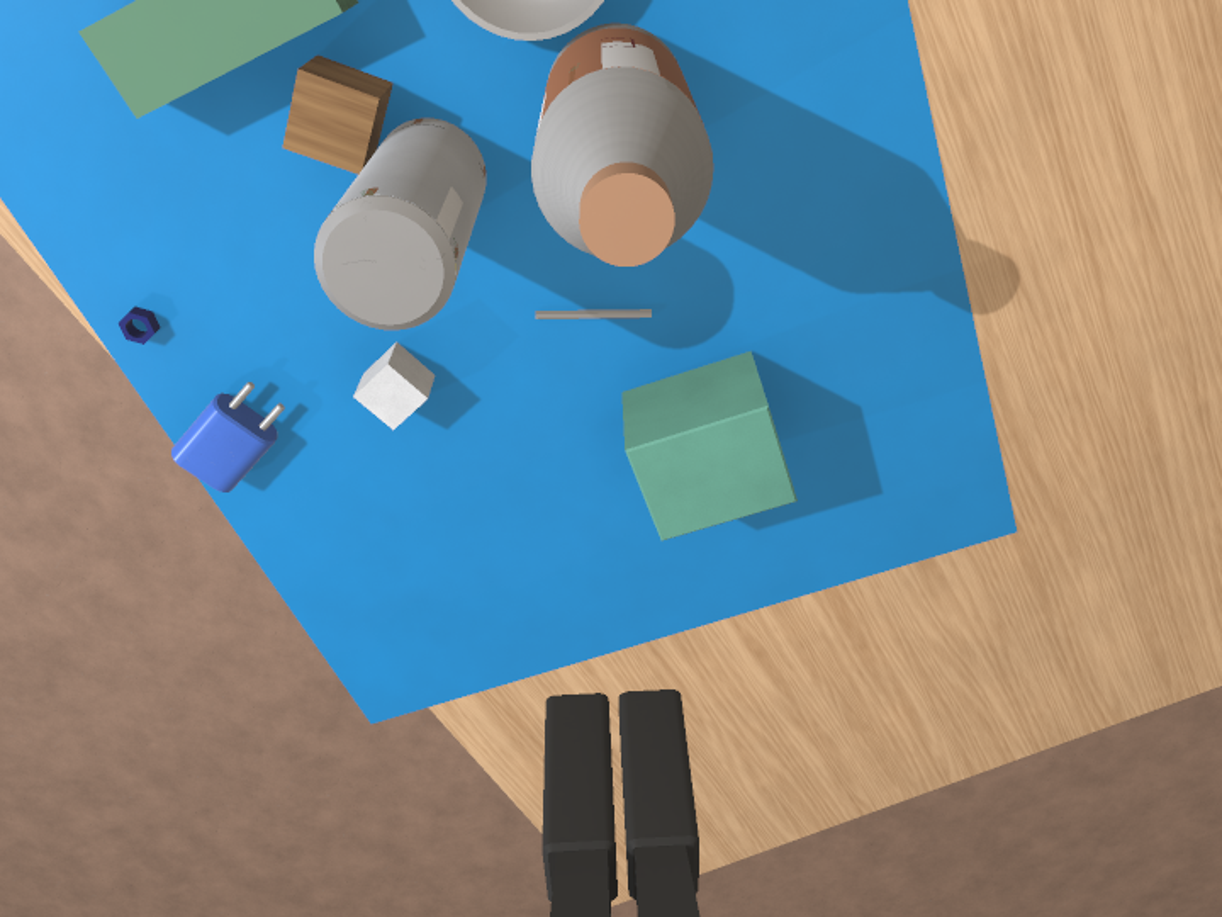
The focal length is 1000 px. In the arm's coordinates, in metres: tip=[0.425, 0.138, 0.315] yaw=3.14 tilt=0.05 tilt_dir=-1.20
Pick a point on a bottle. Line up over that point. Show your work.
Bottle: pixel (620, 146)
Going straight down, the gripper lands at: (600, 124)
Error right in the image: about 0.006 m
Error up in the image: about -0.005 m
Image right, in the arm's axes = (cos(yaw), sin(yaw)) = (cos(3.14), sin(3.14)) = (-1.000, 0.002)
Image up, in the arm's axes = (-sin(yaw), cos(yaw)) = (-0.002, -1.000)
Move = error right * image right + error up * image up = 0.006 * (-1.000, 0.002) + (-0.005) * (-0.002, -1.000) = (-0.006, 0.005) m
Target = tip + move = (0.425, 0.138) + (-0.006, 0.005) = (0.419, 0.143) m
Distance to move = sqrt((-0.006)^2 + 0.005^2) = 0.008 m
Lined up before moving (within 0.02 m)? 0.008 < 0.02, so yes
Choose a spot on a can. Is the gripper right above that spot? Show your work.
Can: pixel (403, 226)
Going straight down, the gripper lands at: (600, 124)
Error right in the image: about -0.074 m
Error up in the image: about -0.036 m
Image right, in the arm's axes = (cos(yaw), sin(yaw)) = (cos(3.14), sin(3.14)) = (-1.000, 0.002)
Image up, in the arm's axes = (-sin(yaw), cos(yaw)) = (-0.002, -1.000)
Move = error right * image right + error up * image up = -0.074 * (-1.000, 0.002) + (-0.036) * (-0.002, -1.000) = (0.074, 0.036) m
Target = tip + move = (0.425, 0.138) + (0.074, 0.036) = (0.499, 0.174) m
Distance to move = sqrt(0.074^2 + 0.036^2) = 0.082 m
Lined up (within 0.02 m)? 0.082 >= 0.02, so no
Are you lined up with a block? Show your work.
Block: pixel (336, 114)
Going straight down, the gripper lands at: (600, 124)
Error right in the image: about -0.116 m
Error up in the image: about -0.016 m
Image right, in the arm's axes = (cos(yaw), sin(yaw)) = (cos(3.14), sin(3.14)) = (-1.000, 0.002)
Image up, in the arm's axes = (-sin(yaw), cos(yaw)) = (-0.002, -1.000)
Move = error right * image right + error up * image up = -0.116 * (-1.000, 0.002) + (-0.016) * (-0.002, -1.000) = (0.116, 0.016) m
Target = tip + move = (0.425, 0.138) + (0.116, 0.016) = (0.541, 0.154) m
Distance to move = sqrt(0.116^2 + 0.016^2) = 0.117 m
Lined up (within 0.02 m)? 0.117 >= 0.02, so no
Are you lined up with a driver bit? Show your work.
Driver bit: pixel (593, 315)
Going straight down, the gripper lands at: (600, 124)
Error right in the image: about -0.009 m
Error up in the image: about -0.129 m
Image right, in the arm's axes = (cos(yaw), sin(yaw)) = (cos(3.14), sin(3.14)) = (-1.000, 0.002)
Image up, in the arm's axes = (-sin(yaw), cos(yaw)) = (-0.002, -1.000)
Move = error right * image right + error up * image up = -0.009 * (-1.000, 0.002) + (-0.129) * (-0.002, -1.000) = (0.009, 0.129) m
Target = tip + move = (0.425, 0.138) + (0.009, 0.129) = (0.434, 0.267) m
Distance to move = sqrt(0.009^2 + 0.129^2) = 0.129 m
Lined up (within 0.02 m)? 0.129 >= 0.02, so no
